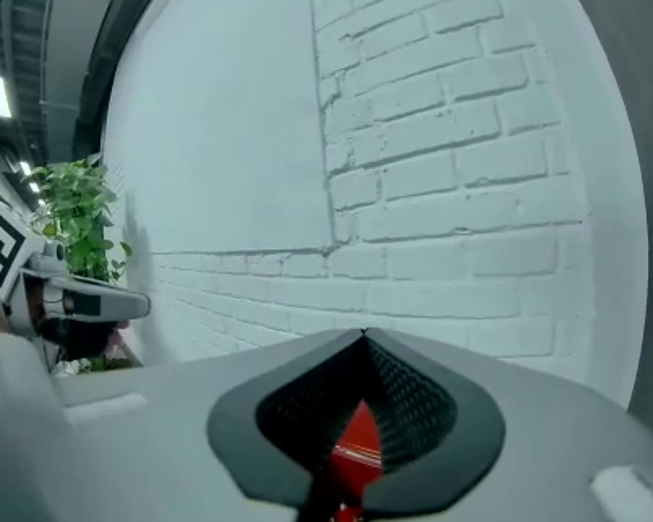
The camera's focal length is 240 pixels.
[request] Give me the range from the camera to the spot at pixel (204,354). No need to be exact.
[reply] 89 centimeters
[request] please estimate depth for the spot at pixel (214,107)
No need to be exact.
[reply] 59 centimeters
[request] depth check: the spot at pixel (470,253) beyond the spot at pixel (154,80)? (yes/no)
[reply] no
